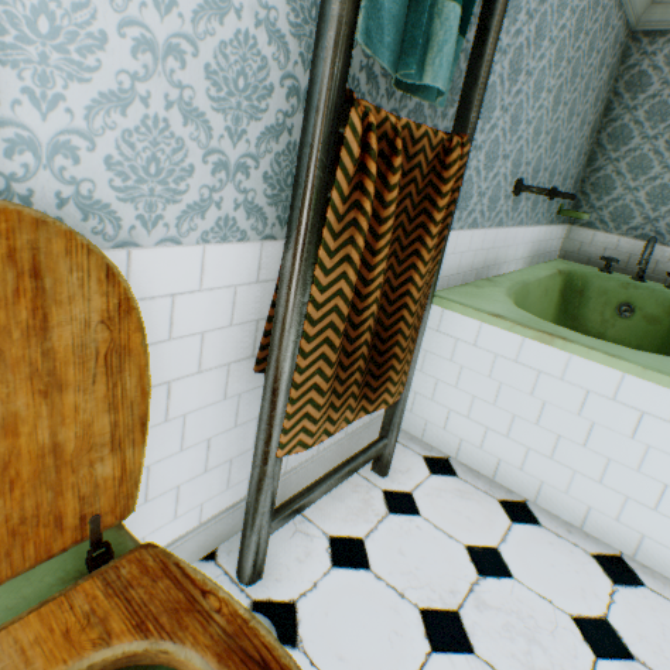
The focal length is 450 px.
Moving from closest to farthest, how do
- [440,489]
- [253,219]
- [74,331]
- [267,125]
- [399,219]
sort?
[74,331] → [267,125] → [253,219] → [399,219] → [440,489]

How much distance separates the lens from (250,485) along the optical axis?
152cm

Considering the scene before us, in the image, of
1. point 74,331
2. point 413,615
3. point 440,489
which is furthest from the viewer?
point 440,489

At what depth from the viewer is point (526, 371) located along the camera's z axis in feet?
7.39

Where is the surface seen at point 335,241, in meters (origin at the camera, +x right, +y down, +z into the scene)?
(0.00, -0.27, 1.25)

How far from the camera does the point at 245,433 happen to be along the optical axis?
1.65 meters

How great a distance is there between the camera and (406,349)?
1868 mm

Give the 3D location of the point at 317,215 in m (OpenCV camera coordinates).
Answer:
(-0.05, -0.32, 1.18)

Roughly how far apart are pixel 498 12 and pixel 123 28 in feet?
4.49

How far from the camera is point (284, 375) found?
4.41 feet

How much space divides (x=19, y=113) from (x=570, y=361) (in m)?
2.19

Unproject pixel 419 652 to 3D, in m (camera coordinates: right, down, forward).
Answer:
(0.26, 1.00, 1.56)

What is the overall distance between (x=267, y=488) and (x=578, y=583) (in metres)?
1.37

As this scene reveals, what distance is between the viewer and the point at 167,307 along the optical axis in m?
1.18

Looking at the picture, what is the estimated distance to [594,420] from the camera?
2.12 metres

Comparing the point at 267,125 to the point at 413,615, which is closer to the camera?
the point at 267,125

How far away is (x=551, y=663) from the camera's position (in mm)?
1625

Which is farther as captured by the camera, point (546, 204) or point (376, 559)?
point (546, 204)

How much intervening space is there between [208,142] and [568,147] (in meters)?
3.62

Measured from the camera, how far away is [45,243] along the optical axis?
0.77 metres

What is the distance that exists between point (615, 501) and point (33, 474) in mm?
2266

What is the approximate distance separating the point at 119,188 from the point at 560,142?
355cm

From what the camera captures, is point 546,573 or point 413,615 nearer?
point 413,615
